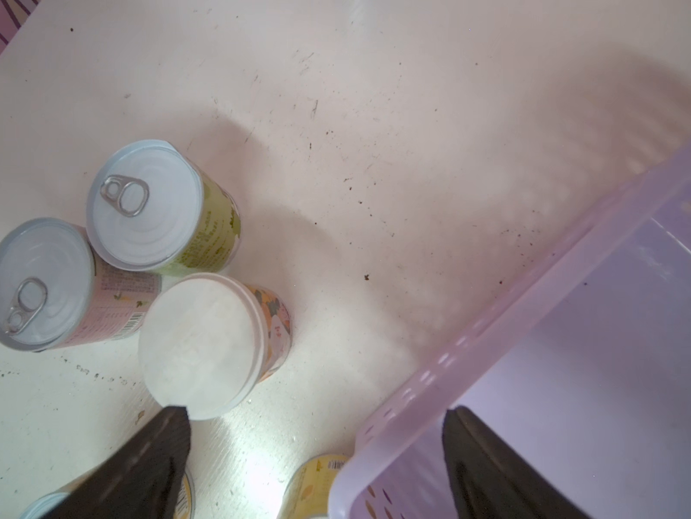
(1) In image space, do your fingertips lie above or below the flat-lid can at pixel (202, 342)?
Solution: Below
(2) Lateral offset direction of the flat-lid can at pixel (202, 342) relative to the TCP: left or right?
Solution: Left
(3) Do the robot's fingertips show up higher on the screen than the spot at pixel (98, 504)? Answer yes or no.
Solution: Yes
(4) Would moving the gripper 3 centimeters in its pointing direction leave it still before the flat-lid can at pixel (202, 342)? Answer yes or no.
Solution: Yes
